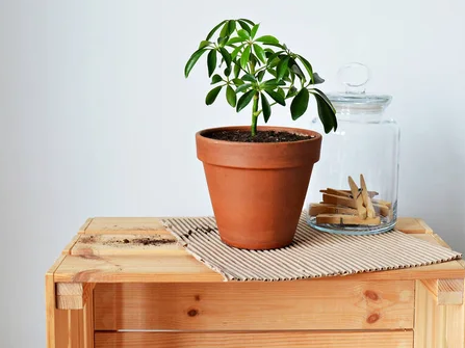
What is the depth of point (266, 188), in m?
1.083
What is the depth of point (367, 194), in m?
1.227
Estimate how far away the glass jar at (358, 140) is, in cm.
129.3
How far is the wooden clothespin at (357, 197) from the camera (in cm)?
123.2
